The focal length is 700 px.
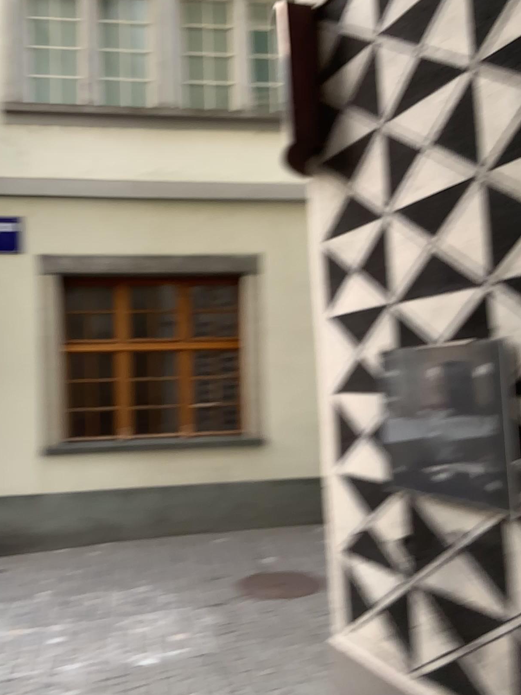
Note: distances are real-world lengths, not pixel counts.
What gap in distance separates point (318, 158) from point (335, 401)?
0.83 m

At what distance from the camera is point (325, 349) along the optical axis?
95.6 inches

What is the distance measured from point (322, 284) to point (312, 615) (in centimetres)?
324

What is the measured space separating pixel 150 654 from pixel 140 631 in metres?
0.44

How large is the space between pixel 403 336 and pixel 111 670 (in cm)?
313

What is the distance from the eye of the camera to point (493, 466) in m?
1.64

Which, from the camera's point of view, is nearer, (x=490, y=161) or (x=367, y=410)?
(x=490, y=161)

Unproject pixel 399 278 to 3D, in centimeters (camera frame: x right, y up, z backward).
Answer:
(39, 20, -199)

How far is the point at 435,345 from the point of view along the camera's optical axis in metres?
1.84

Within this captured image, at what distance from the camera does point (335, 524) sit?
2.28 meters

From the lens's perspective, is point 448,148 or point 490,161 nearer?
point 490,161

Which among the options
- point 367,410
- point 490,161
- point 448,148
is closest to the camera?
point 490,161

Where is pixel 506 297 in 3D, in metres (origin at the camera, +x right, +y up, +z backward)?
(0.56, 0.11, -1.60)

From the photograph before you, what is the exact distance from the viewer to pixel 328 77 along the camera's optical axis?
7.75 ft

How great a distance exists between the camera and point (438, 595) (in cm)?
183

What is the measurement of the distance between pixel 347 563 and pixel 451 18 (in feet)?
5.23

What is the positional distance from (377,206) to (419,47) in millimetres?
438

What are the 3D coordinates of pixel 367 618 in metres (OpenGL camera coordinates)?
(0.33, -0.85, -2.18)

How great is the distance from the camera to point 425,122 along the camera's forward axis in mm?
1868

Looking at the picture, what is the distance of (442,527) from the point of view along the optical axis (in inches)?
71.9

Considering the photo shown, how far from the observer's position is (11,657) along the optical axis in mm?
4331

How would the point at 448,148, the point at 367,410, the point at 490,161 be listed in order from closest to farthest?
the point at 490,161 < the point at 448,148 < the point at 367,410

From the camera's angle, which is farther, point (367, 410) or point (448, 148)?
point (367, 410)
